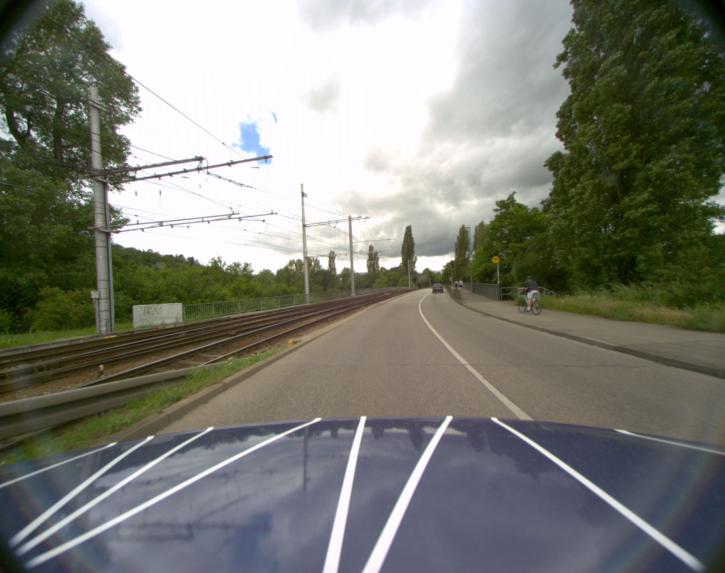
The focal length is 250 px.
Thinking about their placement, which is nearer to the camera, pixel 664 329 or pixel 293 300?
pixel 664 329

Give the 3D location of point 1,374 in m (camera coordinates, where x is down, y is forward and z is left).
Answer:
(2.38, 7.12, 10.14)

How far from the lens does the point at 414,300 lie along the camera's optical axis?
2465 cm

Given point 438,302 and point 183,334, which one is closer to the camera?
point 183,334

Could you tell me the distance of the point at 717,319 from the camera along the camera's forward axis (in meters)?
6.78

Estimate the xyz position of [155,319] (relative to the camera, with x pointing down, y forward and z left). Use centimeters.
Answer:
(169, 1442, 1178)

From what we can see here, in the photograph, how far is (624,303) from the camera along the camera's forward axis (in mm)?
9761

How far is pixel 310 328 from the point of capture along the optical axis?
460 inches

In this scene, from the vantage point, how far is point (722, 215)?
35.0 ft

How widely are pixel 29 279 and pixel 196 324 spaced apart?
38.8 feet

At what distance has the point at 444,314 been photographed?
1451 cm

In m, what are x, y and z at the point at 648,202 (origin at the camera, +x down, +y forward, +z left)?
(-4.07, 12.00, -13.43)

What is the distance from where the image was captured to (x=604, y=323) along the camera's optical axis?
29.8 feet

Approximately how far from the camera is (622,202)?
1203cm

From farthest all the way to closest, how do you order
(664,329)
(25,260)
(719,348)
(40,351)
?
(25,260)
(40,351)
(664,329)
(719,348)

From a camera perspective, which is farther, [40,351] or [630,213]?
[630,213]

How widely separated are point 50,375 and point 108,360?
124cm

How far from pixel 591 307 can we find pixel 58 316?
26543 mm

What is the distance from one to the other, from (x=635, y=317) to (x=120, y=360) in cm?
1663

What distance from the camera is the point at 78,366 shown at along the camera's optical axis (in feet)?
24.1

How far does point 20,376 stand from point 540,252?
26.9 meters

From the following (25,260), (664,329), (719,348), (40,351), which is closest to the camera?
(719,348)

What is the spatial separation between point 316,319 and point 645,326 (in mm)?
13573
